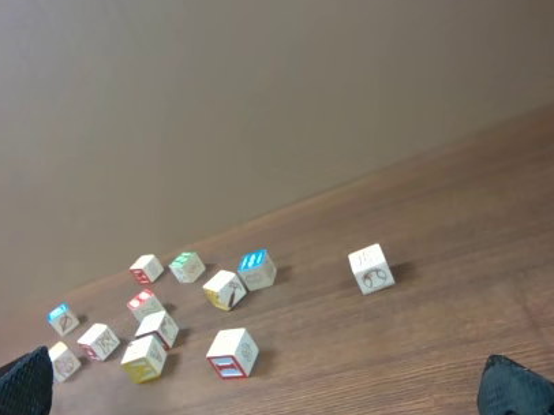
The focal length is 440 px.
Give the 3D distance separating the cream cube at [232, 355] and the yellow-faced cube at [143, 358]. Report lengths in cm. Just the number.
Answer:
10.9
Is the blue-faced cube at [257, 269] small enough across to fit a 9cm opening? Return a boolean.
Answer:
True
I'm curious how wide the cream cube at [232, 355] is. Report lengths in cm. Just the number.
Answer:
3.8
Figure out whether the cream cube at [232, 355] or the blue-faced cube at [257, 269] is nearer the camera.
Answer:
cream cube
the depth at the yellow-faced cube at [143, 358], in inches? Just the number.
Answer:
16.7
